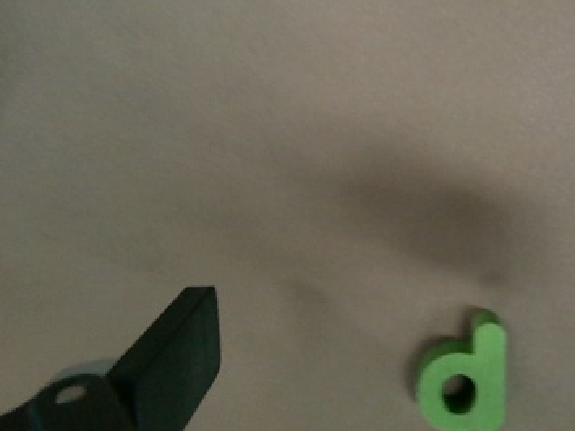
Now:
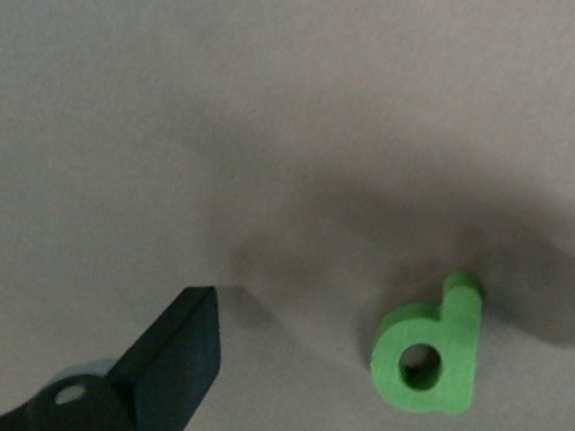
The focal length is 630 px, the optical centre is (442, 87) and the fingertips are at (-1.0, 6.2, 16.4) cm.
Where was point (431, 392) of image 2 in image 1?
[469, 415]
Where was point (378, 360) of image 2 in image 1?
[422, 392]
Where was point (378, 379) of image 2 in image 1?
[423, 408]
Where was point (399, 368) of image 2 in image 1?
[440, 397]
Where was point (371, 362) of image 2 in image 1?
[417, 394]
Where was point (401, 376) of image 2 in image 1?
[443, 403]
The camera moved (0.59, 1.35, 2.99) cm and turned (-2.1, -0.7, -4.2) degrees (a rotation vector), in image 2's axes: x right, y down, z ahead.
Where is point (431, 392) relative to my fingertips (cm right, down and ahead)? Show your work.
In image 1: (469, 415)
Lens distortion: small
Corrected for the turn = (469, 415) rotated by (2.1, 0.7, 4.2) degrees = (453, 388)
Shift in x = 453 - 431 = 22 px
Pixels from centre = 453 - 442 = 11 px
Depth = (focal length · move right - pixels from centre · move ahead) / shift = (630 · 0.59 - 11 · 2.99) / 22 = (371.7 - 32.89) / 22 = 338.81 / 22 = 15.4 cm
Right of the camera = (x - centre x) · depth / focal length = (431 - 442) · 15.4 / 630 = -0.3 cm
Down from the camera = (y - centre y) · depth / focal length = (392 - 87) · 15.4 / 630 = 7.5 cm
Offset = (right, down, depth) - fingertips = (-0.3, 7.5, 15.4) - (-1.0, 6.2, 16.4) = (0.7, 1.3, -1.0) cm
Between the fingers? maybe
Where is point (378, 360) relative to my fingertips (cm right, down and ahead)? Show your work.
In image 1: (422, 392)
Lens distortion: small
Corrected for the turn = (422, 392) rotated by (2.1, 0.7, 4.2) degrees = (409, 362)
Shift in x = 409 - 378 = 31 px
Pixels from centre = 409 - 442 = -33 px
Depth = (focal length · move right - pixels from centre · move ahead) / shift = (630 · 0.59 - (-33) · 2.99) / 31 = (371.7 - (-98.67)) / 31 = 470.37 / 31 = 15.2 cm
Right of the camera = (x - centre x) · depth / focal length = (378 - 442) · 15.2 / 630 = -1.5 cm
Down from the camera = (y - centre y) · depth / focal length = (360 - 87) · 15.2 / 630 = 6.6 cm
Offset = (right, down, depth) - fingertips = (-1.5, 6.6, 15.2) - (-1.0, 6.2, 16.4) = (-0.5, 0.4, -1.2) cm
Between the fingers? yes
